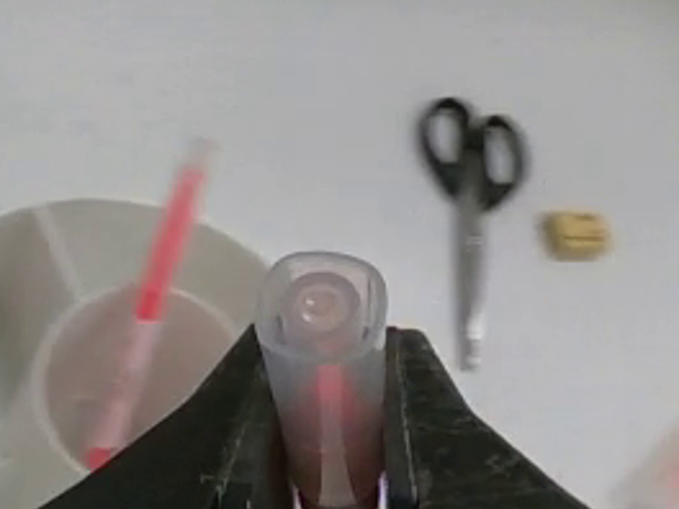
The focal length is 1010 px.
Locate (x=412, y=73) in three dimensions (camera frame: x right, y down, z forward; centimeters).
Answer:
(4.1, -10.0, 55.5)

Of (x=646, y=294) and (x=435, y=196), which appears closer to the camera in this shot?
(x=435, y=196)

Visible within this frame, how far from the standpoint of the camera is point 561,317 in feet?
1.688

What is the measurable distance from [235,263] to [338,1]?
10.38 inches

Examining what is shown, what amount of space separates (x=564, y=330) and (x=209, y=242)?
240 millimetres

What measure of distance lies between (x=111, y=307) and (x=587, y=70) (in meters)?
0.434

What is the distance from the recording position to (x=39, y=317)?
0.330 m

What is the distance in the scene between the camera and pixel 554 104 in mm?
596

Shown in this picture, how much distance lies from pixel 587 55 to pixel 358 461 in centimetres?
55.2

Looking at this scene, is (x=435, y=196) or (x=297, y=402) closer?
(x=297, y=402)

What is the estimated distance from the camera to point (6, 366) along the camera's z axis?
1.181 feet

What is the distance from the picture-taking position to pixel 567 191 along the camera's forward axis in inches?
22.18

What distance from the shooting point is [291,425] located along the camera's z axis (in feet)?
0.384

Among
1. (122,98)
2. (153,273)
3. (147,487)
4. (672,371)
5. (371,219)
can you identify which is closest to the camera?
(147,487)

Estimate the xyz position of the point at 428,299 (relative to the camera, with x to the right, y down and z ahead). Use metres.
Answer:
(0.043, 0.021, 0.482)

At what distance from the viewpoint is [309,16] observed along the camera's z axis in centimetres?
54.1

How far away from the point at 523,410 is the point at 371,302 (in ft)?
1.200

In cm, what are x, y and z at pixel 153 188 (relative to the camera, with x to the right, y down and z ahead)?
(-8.1, -2.9, 44.4)

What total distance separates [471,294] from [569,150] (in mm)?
139

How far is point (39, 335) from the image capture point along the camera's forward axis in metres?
0.336

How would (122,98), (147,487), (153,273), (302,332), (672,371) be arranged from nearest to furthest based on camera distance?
(147,487) < (302,332) < (153,273) < (122,98) < (672,371)

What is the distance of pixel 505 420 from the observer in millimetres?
467

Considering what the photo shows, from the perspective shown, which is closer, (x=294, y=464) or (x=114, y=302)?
(x=294, y=464)
